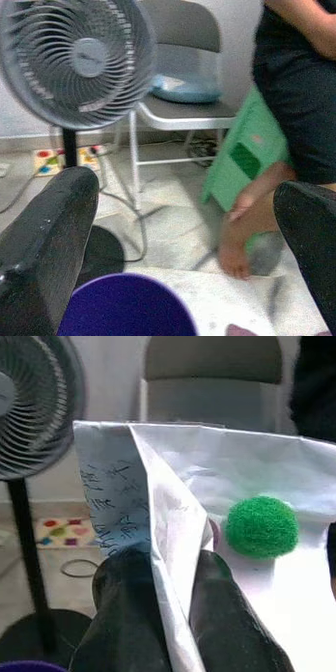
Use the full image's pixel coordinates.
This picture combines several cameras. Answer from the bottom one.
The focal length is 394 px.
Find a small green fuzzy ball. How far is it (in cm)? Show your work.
Position in the image: (263, 526)
Endpoints: (222, 527), (297, 527)
Span in pixels = 297 - 222 = 75 px
Actual span ≈ 2.0 cm
Depth = focal length × actual span / span in pixels = 394 × 2.0 / 75 = 10.5 cm
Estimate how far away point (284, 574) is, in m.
0.121
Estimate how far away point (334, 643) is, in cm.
12.0
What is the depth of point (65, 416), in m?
0.591
